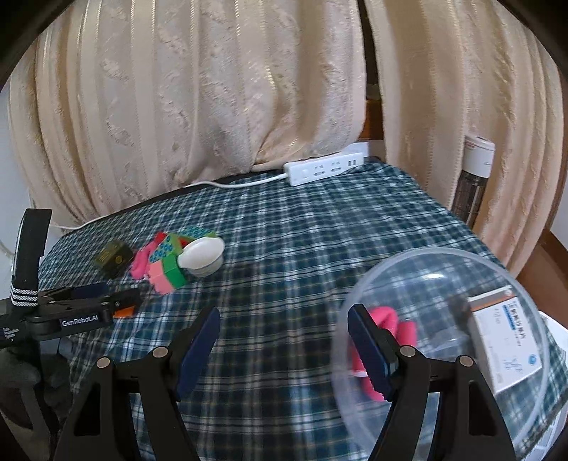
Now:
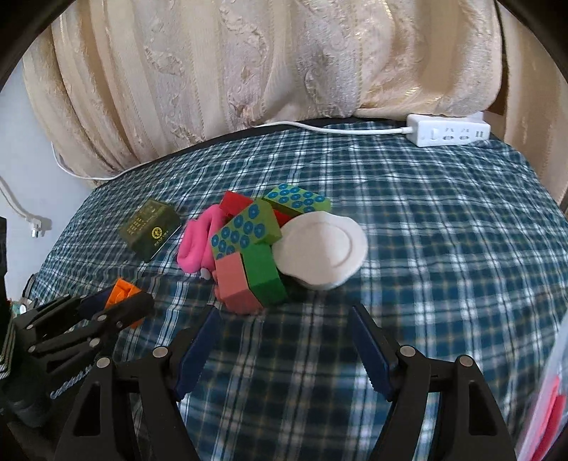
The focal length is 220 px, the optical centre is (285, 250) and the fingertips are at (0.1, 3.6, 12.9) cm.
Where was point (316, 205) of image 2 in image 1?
[205, 235]
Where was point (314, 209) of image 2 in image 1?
[203, 236]
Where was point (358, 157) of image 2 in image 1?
[244, 202]
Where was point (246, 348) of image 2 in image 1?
[164, 308]
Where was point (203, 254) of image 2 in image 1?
[145, 267]
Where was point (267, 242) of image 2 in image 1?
[175, 254]
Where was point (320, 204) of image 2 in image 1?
[208, 234]
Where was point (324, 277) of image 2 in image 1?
[198, 266]
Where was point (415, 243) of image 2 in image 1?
[261, 247]
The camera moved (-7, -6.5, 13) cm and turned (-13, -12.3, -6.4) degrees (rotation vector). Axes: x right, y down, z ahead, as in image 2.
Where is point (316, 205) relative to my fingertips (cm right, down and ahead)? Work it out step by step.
Same point in image 1: (205, 235)
Lens distortion: too large to triangulate
Depth by eye ≈ 18.6 cm
Right of the camera = (x - centre x) * depth / focal length = (316 - 285) * 18.6 / 220 = 2.6 cm
Down from the camera = (y - centre y) * depth / focal length = (205 - 250) * 18.6 / 220 = -3.8 cm
From the fingertips = (right, down, depth) - fingertips = (2.6, -3.8, 18.6) - (0.1, 3.6, 12.9) = (2.5, -7.4, 5.7) cm
Between the fingers? no
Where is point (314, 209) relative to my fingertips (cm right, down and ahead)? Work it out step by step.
Same point in image 1: (203, 236)
Lens distortion: too large to triangulate
Depth by eye ≈ 18.3 cm
Right of the camera = (x - centre x) * depth / focal length = (314 - 285) * 18.3 / 220 = 2.4 cm
Down from the camera = (y - centre y) * depth / focal length = (209 - 250) * 18.3 / 220 = -3.4 cm
From the fingertips = (right, down, depth) - fingertips = (2.4, -3.4, 18.3) - (0.1, 3.6, 12.9) = (2.3, -7.0, 5.4) cm
Between the fingers? no
